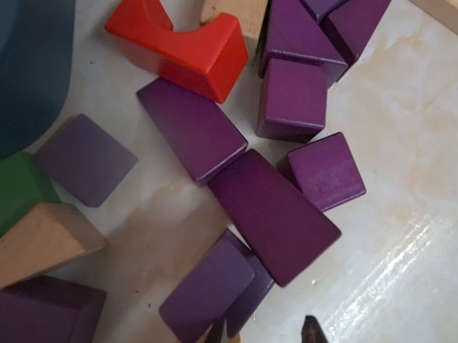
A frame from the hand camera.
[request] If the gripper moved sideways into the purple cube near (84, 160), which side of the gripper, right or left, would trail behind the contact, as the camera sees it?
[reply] right
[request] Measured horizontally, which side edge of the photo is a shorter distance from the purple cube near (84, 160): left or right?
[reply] left
